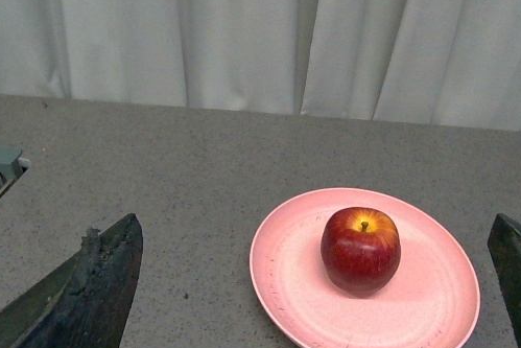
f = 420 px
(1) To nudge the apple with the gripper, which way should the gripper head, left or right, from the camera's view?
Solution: Right
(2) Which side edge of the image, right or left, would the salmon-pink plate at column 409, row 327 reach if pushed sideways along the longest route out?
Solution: Left
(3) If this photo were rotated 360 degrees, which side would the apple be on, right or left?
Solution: Right
